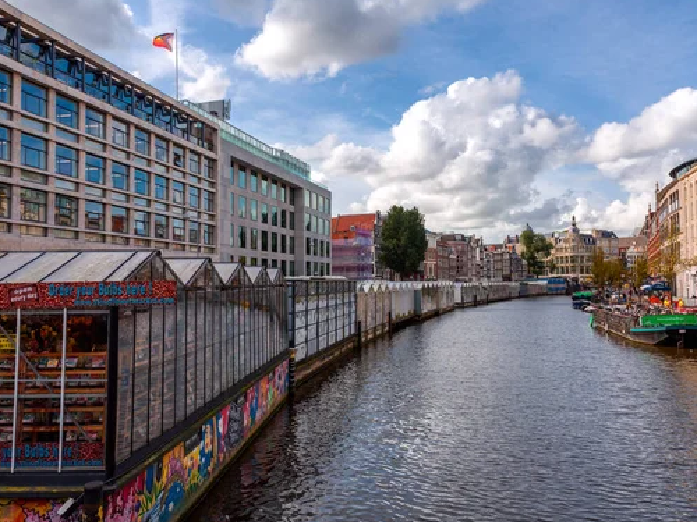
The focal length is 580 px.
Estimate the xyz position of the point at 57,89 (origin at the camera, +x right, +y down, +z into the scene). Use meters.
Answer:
(-23.33, -13.76, 47.19)

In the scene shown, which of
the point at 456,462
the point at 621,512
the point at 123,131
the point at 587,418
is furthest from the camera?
the point at 123,131

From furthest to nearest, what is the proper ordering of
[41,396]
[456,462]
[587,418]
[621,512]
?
1. [587,418]
2. [456,462]
3. [621,512]
4. [41,396]

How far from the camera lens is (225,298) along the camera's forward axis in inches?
774

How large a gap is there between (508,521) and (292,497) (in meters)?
6.07

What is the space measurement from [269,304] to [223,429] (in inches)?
390

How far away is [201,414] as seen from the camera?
1646 cm

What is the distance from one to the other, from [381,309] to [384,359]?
2071 cm

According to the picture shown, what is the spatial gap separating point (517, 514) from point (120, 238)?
49.4 metres

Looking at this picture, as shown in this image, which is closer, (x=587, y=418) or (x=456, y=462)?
(x=456, y=462)

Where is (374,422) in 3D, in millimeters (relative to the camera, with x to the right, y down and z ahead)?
(1127, 7067, 25510)

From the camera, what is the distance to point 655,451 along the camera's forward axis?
68.5ft

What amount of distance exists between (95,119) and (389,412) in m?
40.7

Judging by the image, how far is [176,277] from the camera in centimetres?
1508

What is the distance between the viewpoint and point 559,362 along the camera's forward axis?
142ft

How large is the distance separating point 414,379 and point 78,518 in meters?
27.4

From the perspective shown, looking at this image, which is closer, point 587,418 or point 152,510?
point 152,510

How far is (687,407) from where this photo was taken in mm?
27679

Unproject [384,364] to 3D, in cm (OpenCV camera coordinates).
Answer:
(263, 764, 4318)

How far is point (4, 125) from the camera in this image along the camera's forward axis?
1658 inches

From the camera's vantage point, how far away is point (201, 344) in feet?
55.8

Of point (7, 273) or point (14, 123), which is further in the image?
point (14, 123)

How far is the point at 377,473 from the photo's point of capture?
62.2 feet
